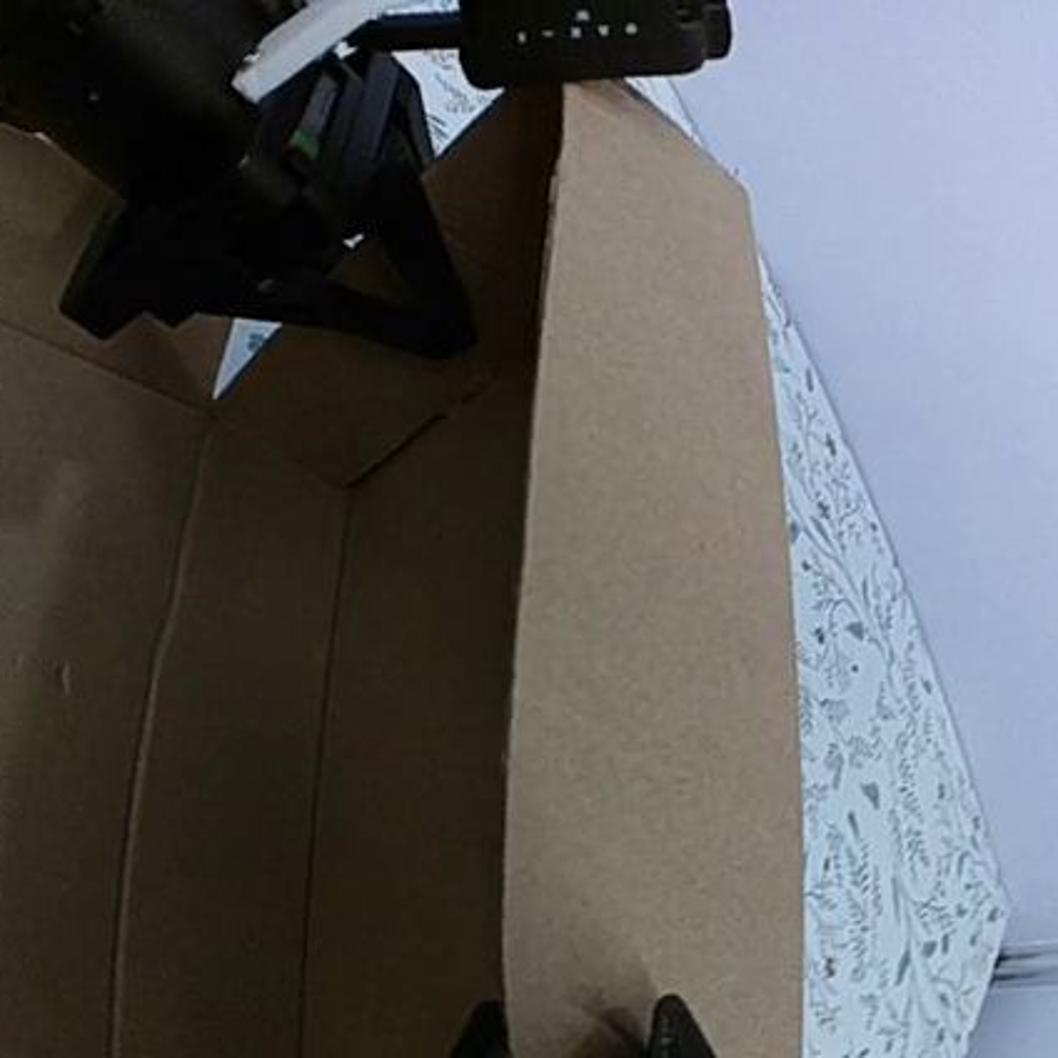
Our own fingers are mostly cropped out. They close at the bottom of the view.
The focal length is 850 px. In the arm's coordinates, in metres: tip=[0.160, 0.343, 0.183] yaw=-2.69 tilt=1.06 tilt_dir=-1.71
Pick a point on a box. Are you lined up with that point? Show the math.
Box: pixel (288, 722)
Where the gripper would land, going straight down: (575, 1032)
Offset right in the image ≈ 0.035 m, after correcting for the viewing angle (in raw pixels, the point is left of the landing spot)
Offset up in the image ≈ 0.071 m
Image right, in the arm's axes = (cos(yaw), sin(yaw)) = (cos(-2.69), sin(-2.69)) = (-0.900, -0.436)
Image up, in the arm's axes = (-sin(yaw), cos(yaw)) = (0.436, -0.900)
Move = offset right · image right + offset up · image up = 0.035 · (-0.900, -0.436) + 0.071 · (0.436, -0.900) = (-0.001, -0.079) m
New position = tip + move = (0.160, 0.343) + (-0.001, -0.079) = (0.159, 0.264) m
Distance to move = √((-0.001)² + (-0.079)²) = 0.079 m
Lined up (within 0.02 m)? 0.079 ≥ 0.02, so no
